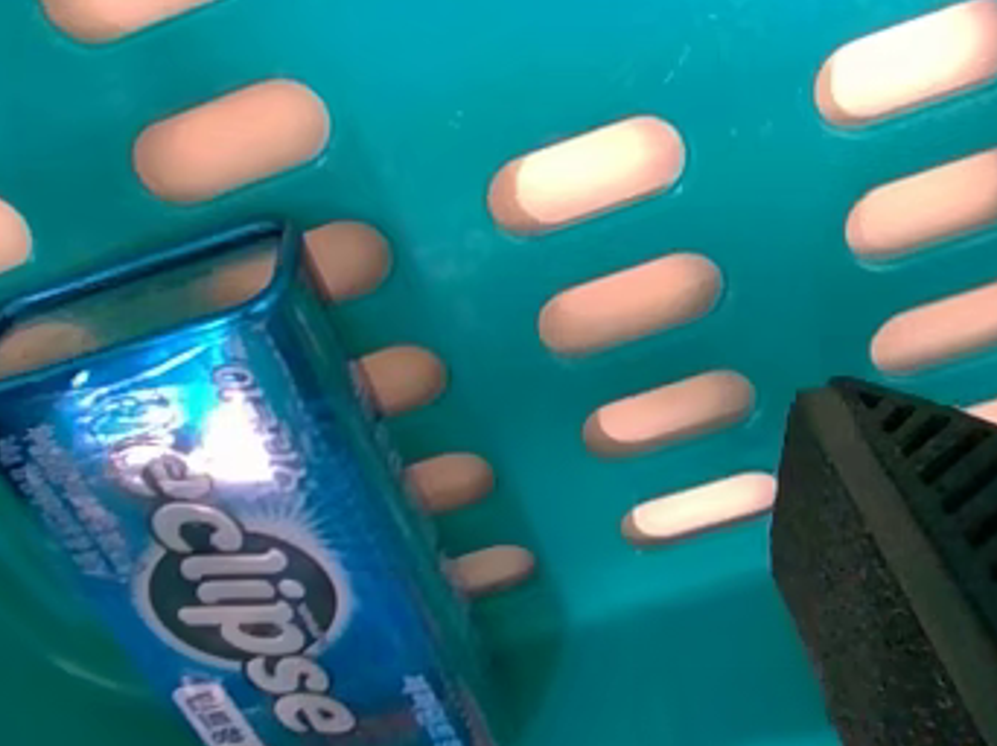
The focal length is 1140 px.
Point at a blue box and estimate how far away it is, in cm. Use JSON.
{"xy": [170, 406], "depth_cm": 11.7}
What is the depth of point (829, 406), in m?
0.11
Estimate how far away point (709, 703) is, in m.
0.15
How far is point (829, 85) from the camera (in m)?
0.12
